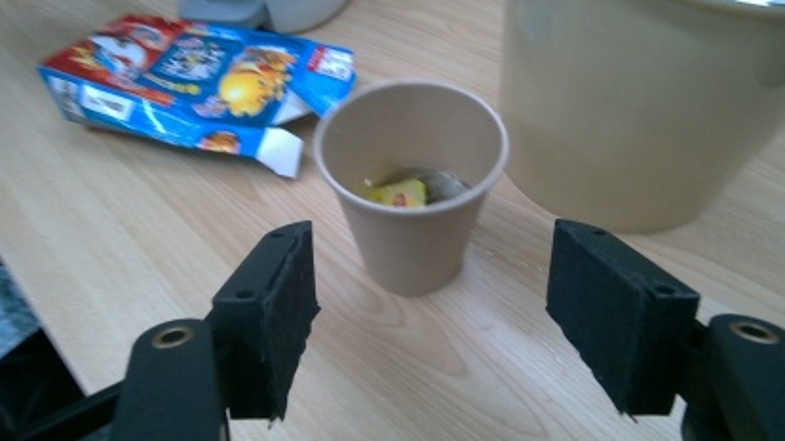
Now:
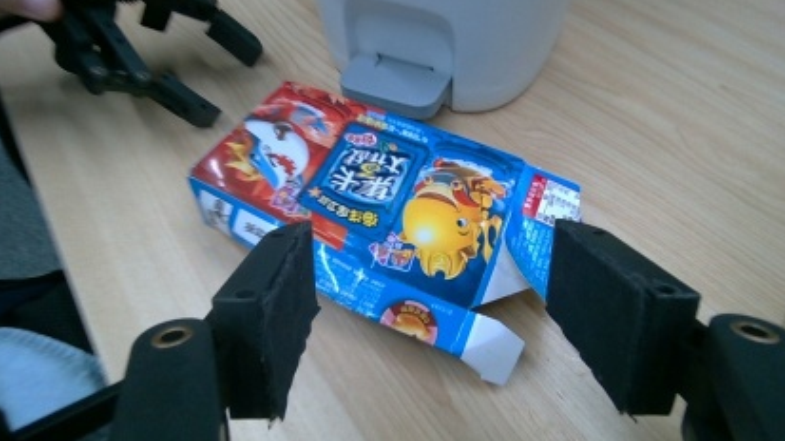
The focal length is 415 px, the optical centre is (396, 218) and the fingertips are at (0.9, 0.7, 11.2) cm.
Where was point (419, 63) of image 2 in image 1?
out of view
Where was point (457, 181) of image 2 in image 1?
[261, 59]
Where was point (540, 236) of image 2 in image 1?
[319, 81]
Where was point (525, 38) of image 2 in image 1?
out of view
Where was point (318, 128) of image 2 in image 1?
[154, 39]
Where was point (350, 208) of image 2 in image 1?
[177, 83]
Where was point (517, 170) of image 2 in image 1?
[305, 46]
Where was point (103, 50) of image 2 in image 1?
out of view
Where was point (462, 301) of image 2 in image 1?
[260, 124]
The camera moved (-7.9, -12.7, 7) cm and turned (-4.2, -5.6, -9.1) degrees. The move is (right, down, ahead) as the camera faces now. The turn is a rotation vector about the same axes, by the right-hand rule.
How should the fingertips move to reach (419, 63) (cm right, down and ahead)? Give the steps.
Same point in image 1: out of view, so can't triangulate
Depth ~ 26.8 cm
Right of the camera = (x - centre x) * depth / focal length = (419 - 396) * 26.8 / 415 = 1.5 cm
Down from the camera = (y - centre y) * depth / focal length = (63 - 218) * 26.8 / 415 = -10.0 cm
Offset = (right, down, depth) - fingertips = (1.5, -10.0, 26.8) - (0.9, 0.7, 11.2) = (0.6, -10.7, 15.6) cm
Is that point where the fingertips would close? no
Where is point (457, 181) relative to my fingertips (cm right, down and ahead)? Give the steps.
Same point in image 1: (261, 59)
Lens distortion: small
With the camera's turn undone = (261, 59) rotated by (4.2, 5.6, 9.1) degrees = (330, 11)
Parallax in y = 11 - 181 = -170 px
Pixels from centre = 11 - 218 = -207 px
Depth = (focal length * move down - pixels from centre * move ahead) / parallax = (415 * (-12.7) - (-207) * 7) / (-170) = (-5270.5 - (-1449)) / (-170) = -3821.5 / (-170) = 22.5 cm
Right of the camera = (x - centre x) * depth / focal length = (457 - 396) * 22.5 / 415 = 3.3 cm
Down from the camera = (y - centre y) * depth / focal length = (181 - 218) * 22.5 / 415 = -2.0 cm
Offset = (right, down, depth) - fingertips = (3.3, -2.0, 22.5) - (0.9, 0.7, 11.2) = (2.4, -2.7, 11.3) cm
Is that point where the fingertips would close? no
